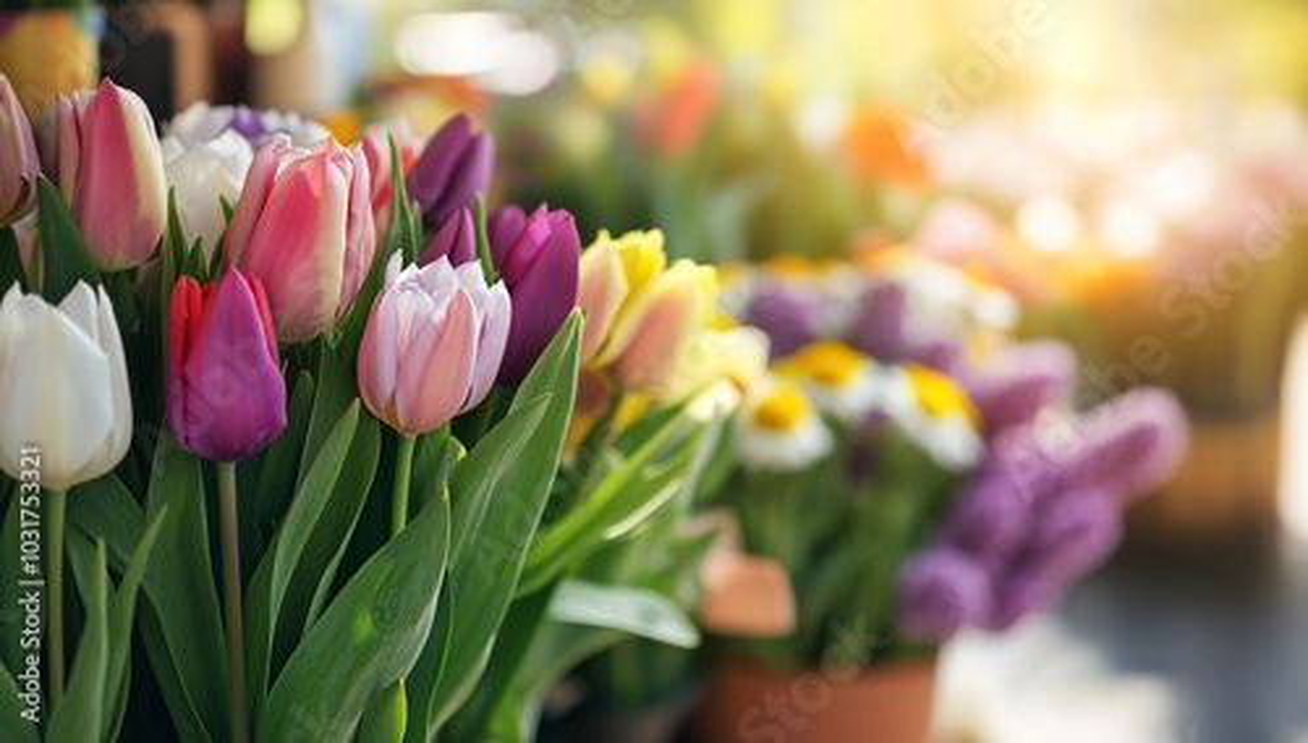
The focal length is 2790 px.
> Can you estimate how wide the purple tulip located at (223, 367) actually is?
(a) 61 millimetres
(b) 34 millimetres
(b) 34 millimetres
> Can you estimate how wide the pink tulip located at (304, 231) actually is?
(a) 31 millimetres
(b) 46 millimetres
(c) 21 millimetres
(b) 46 millimetres
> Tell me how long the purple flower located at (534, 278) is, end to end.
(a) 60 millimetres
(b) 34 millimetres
(a) 60 millimetres
